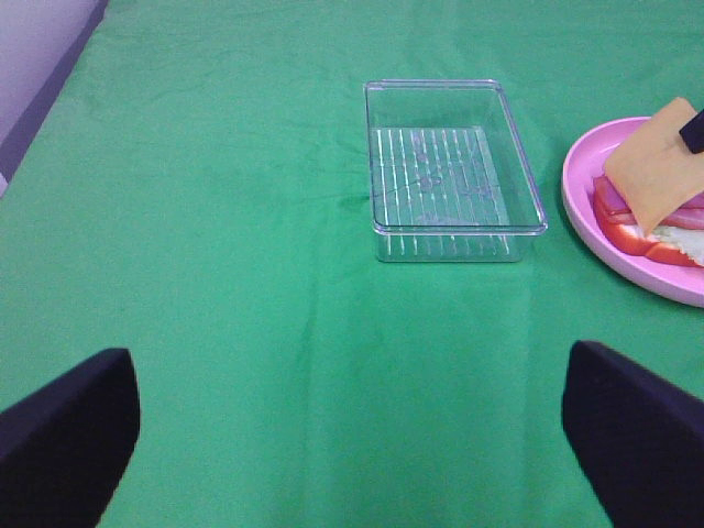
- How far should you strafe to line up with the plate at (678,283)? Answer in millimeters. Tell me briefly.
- Probably 246 mm to the right.
